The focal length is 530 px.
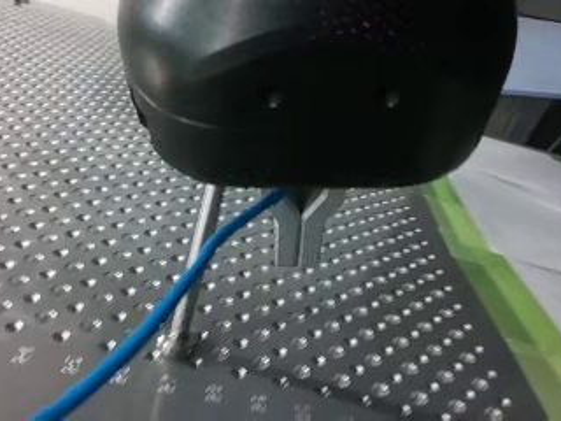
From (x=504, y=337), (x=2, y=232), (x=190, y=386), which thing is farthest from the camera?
(x=504, y=337)

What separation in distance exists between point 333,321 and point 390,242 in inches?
4.95

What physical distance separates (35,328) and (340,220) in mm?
246

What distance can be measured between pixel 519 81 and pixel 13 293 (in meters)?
0.791

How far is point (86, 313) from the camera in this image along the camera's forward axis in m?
0.245

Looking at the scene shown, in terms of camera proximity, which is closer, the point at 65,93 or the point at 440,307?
the point at 440,307

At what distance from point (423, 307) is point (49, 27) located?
0.579 meters

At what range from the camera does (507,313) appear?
0.361 metres

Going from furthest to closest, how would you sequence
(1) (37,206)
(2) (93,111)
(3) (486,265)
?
(2) (93,111), (3) (486,265), (1) (37,206)

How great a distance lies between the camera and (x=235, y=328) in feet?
0.872

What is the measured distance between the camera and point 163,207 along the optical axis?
0.352 meters

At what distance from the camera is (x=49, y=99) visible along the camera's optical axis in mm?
459

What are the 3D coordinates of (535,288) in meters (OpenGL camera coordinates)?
(0.191, -0.059, -0.407)

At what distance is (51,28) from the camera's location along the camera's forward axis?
656 millimetres

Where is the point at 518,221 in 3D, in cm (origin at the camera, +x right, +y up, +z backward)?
(23.6, -1.2, -54.1)

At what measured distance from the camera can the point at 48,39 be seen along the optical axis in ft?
2.027

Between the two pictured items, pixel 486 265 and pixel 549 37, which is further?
pixel 549 37

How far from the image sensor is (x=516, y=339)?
0.334m

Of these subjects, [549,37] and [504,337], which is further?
[549,37]

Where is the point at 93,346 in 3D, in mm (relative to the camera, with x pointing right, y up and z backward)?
(-81, -59, -228)

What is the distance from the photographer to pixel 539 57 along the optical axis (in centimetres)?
93.8

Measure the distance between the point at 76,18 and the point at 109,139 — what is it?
409 millimetres

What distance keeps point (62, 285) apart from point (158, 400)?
0.273 ft
